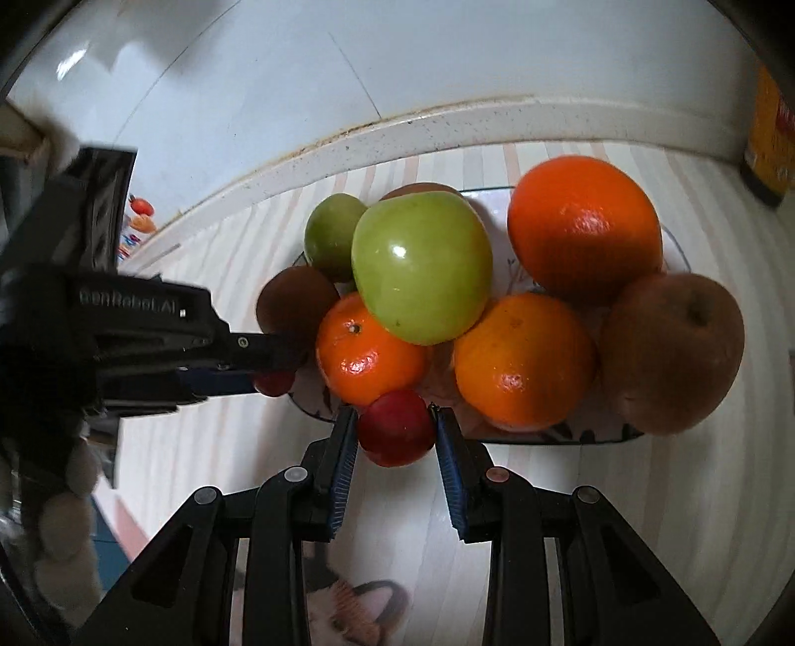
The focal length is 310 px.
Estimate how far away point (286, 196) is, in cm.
32.5
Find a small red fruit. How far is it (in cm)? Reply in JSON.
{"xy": [396, 429], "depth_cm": 10.5}
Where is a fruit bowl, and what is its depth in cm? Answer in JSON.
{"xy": [592, 422], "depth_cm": 11.5}
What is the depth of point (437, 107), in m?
0.22
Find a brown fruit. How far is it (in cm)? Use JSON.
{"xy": [296, 299], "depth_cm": 16.5}
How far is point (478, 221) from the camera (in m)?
0.10
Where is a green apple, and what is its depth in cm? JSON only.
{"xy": [421, 256], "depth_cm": 9.5}
